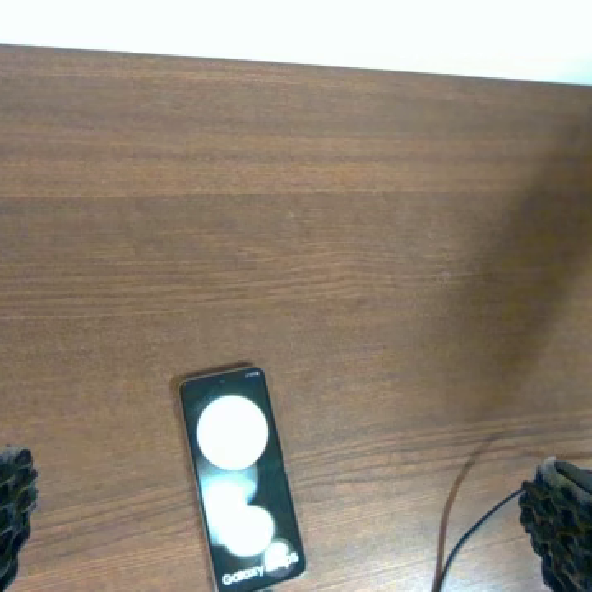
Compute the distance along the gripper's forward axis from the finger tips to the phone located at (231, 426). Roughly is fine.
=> 26 centimetres
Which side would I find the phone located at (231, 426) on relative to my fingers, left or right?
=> left
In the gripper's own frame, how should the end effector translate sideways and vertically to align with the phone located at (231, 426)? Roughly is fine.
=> left by 5 centimetres, then down by 21 centimetres
